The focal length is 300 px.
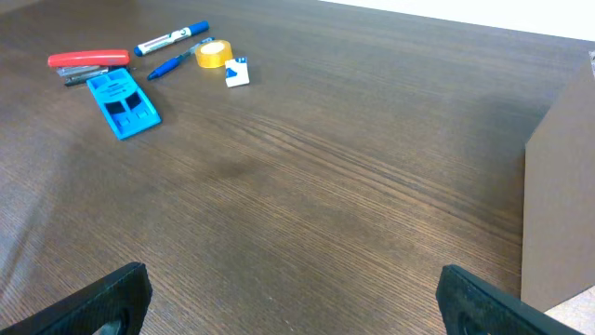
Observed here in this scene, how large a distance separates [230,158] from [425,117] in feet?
0.740

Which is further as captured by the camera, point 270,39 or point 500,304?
point 270,39

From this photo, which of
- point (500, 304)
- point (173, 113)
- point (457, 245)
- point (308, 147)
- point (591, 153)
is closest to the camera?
point (500, 304)

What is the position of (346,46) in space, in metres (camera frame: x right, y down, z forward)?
(0.082, -0.190, 0.479)

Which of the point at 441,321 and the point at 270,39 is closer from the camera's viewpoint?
the point at 441,321

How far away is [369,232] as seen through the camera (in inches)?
9.85

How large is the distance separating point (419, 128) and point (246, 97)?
218mm

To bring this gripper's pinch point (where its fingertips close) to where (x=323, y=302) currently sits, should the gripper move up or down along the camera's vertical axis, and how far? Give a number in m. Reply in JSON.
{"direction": "down", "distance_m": 0.062}

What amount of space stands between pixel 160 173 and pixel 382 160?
229 mm

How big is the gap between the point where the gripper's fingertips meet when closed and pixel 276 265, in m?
0.148

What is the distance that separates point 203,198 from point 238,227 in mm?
51

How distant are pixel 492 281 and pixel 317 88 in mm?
285

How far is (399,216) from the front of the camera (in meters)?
0.258

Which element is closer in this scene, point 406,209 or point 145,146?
point 406,209

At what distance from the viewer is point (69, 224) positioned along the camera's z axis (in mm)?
275

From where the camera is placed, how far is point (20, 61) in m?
0.519

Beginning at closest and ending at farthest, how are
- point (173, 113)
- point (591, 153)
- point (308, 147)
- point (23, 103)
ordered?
point (591, 153), point (308, 147), point (173, 113), point (23, 103)

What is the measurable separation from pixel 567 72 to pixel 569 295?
375 millimetres

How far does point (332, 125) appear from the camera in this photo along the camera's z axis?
34.8 centimetres

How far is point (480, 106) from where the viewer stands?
354 millimetres

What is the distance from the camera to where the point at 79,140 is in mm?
359

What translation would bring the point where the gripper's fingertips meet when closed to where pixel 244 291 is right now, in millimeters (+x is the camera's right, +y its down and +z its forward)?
(-37, 58, 128)

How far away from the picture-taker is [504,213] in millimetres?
254

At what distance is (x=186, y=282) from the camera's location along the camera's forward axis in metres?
0.231

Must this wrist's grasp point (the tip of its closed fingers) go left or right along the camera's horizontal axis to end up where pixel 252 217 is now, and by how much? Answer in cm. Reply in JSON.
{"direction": "left", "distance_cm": 3.7}

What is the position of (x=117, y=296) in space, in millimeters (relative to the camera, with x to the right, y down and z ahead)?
(-46, 34, 78)

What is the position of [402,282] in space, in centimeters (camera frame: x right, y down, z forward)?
(7.9, 8.5, 22.0)
